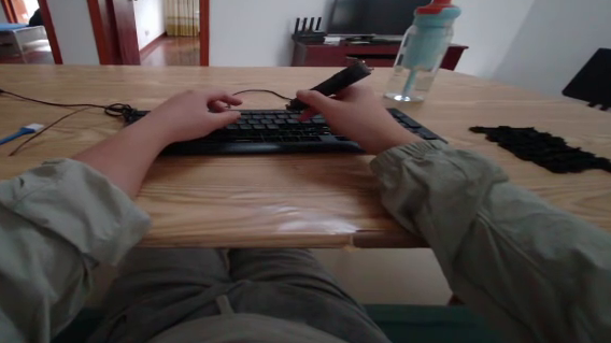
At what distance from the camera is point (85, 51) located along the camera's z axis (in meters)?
2.201

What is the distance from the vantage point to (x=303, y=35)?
2.445 m

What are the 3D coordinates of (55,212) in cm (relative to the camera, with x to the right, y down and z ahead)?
(-16.3, 3.7, 19.2)

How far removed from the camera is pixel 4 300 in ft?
0.558

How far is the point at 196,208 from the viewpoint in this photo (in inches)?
11.95

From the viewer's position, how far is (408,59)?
643 mm

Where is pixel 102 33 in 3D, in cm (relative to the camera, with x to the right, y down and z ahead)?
(-159.4, -145.4, 218.2)

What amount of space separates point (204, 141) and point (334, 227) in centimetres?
20.3

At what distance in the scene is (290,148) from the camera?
0.433m

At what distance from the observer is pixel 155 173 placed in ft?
1.125

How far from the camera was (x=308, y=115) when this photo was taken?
407 mm

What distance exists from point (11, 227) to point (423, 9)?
694 mm

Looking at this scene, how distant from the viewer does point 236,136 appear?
16.78 inches

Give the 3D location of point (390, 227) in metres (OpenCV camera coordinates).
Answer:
(0.070, 0.062, 0.341)
